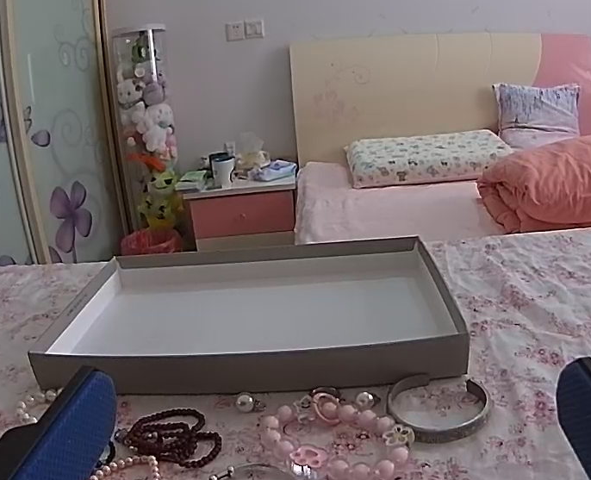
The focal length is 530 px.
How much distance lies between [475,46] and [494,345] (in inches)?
84.83

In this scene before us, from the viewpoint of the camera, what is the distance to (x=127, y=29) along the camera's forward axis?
2.147m

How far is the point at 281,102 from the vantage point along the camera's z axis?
7.773 ft

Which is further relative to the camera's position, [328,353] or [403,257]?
[403,257]

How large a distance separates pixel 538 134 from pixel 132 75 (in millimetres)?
1783

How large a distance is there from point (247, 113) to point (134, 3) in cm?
76.4

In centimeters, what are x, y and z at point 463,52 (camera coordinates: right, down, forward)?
(75.1, -84.1, 220.6)

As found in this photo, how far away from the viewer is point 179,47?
230.3cm

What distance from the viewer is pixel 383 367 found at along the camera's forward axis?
34.5 cm

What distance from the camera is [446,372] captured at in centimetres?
34.6

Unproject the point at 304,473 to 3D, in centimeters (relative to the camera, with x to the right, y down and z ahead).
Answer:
(0.3, 13.1, 27.9)

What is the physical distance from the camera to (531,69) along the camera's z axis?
7.226 ft

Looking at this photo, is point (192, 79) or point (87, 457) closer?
point (87, 457)

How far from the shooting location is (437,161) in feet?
6.308

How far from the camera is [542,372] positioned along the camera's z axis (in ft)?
1.098

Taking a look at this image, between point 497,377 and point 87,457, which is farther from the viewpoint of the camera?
point 497,377

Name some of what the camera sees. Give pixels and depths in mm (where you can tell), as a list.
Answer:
- wide silver cuff [438,408]: 322 mm
- empty grey shallow box [251,373]: 351 mm
- dark red bead bracelet [173,435]
- pale pink charm bracelet [339,438]

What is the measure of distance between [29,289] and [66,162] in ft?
5.023
